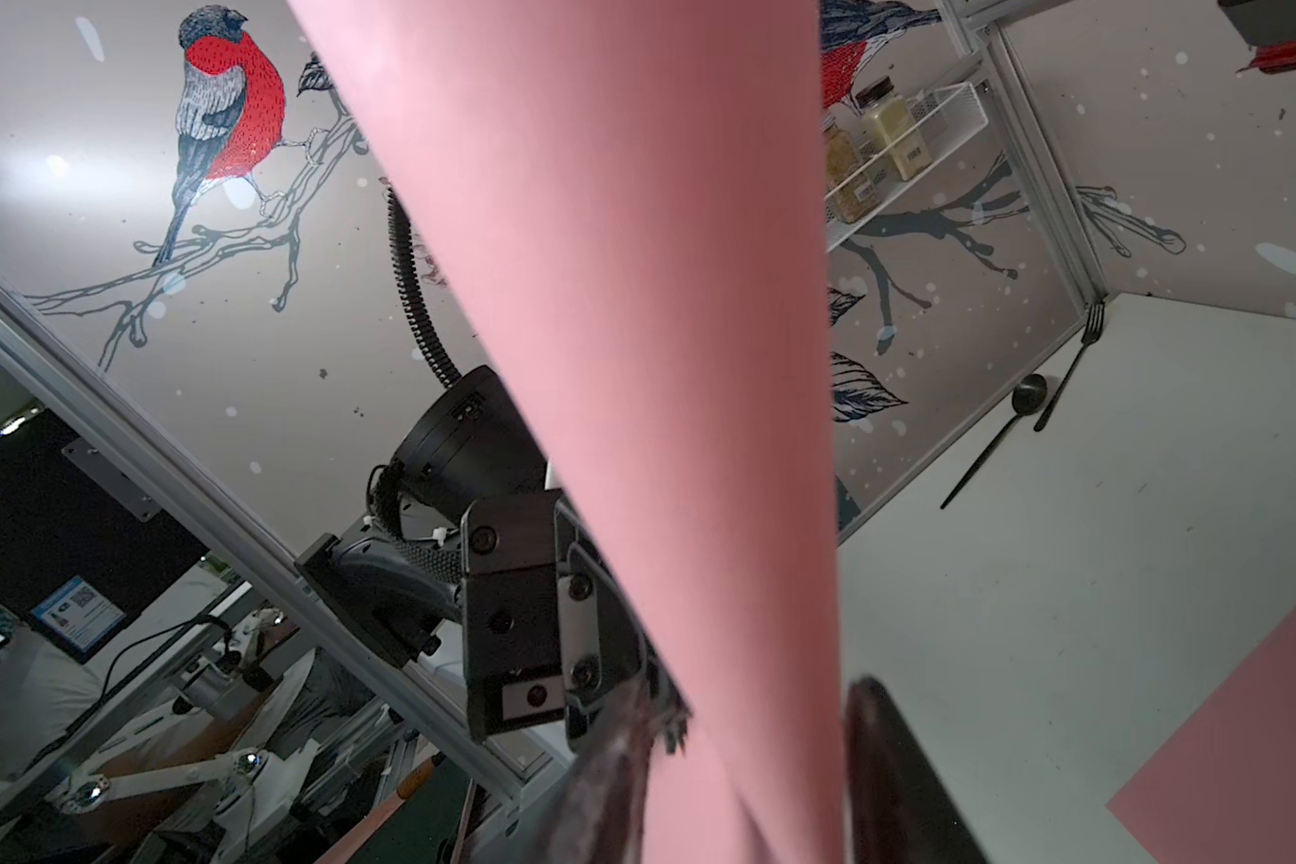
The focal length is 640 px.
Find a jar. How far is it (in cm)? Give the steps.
Pixel: (884, 108)
Edges: (869, 85), (917, 173)
Span in the image = sqrt((917 - 869)**2 + (173 - 85)**2) = 100 px
Real span ~ 10.7 cm
Depth = focal length * real span / span in the image = 640 * 10.7 / 100 = 68.5 cm
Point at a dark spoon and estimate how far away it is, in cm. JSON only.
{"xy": [1030, 393], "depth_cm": 80.5}
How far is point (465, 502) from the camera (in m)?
0.260
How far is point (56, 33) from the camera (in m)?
0.590
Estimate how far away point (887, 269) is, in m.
0.877
